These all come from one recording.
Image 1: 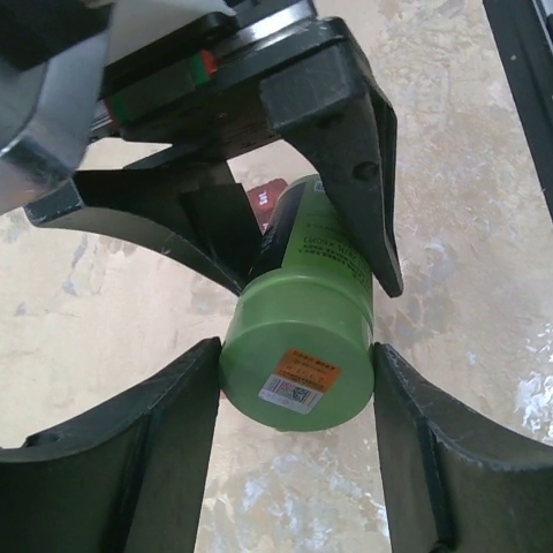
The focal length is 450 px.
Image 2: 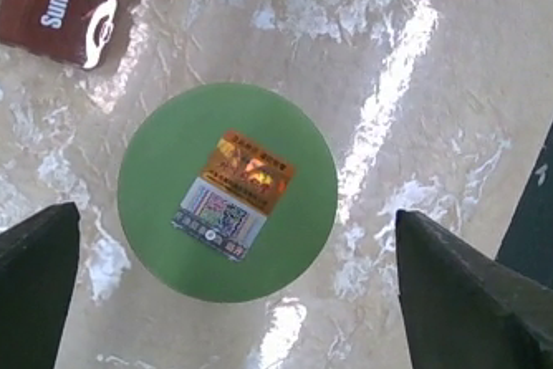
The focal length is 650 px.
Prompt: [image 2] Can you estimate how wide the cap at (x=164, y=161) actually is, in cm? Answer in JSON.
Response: {"answer_cm": 4.9}

